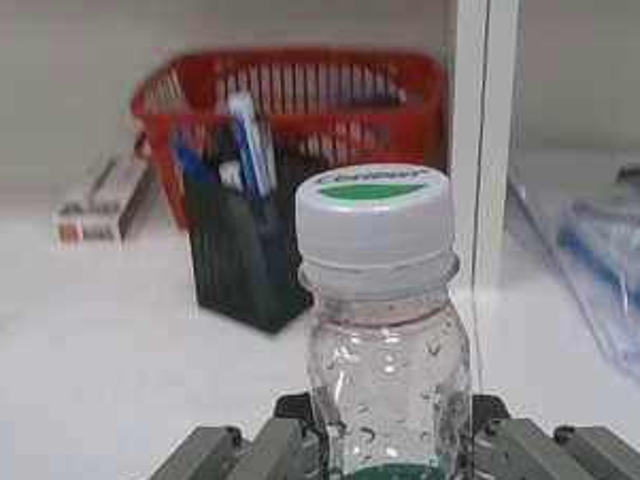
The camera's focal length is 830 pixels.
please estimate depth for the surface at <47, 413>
Along the camera's viewing axis, the surface at <47, 413> is 50.8 centimeters out.
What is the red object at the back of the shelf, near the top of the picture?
It is a red plastic basket.
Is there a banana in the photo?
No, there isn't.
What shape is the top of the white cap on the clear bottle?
The top of the cap is round.
